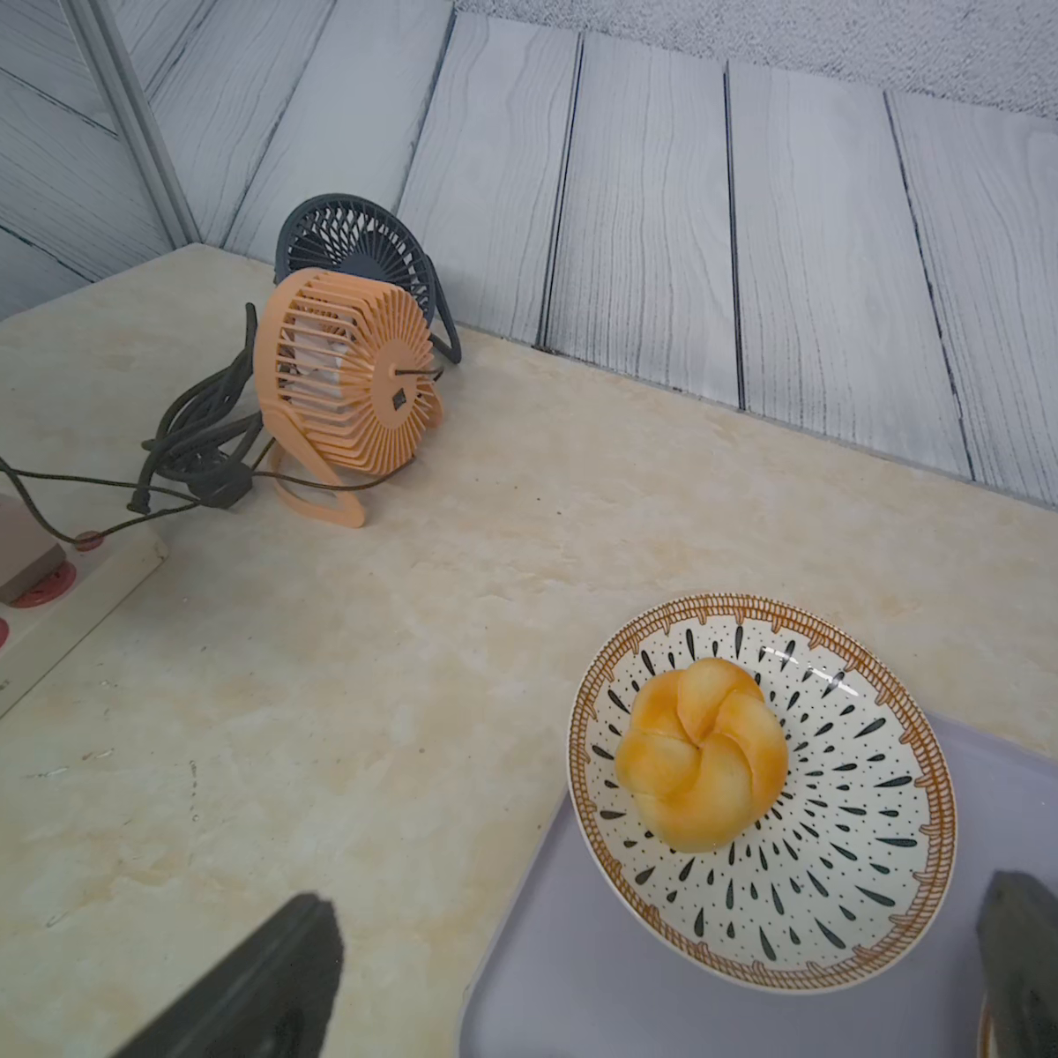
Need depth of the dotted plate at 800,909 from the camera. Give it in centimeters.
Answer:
28 cm
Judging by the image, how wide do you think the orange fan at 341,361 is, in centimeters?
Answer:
12 cm
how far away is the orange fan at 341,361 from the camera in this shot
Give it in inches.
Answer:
15 in
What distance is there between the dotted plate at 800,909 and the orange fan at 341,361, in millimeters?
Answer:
394 mm
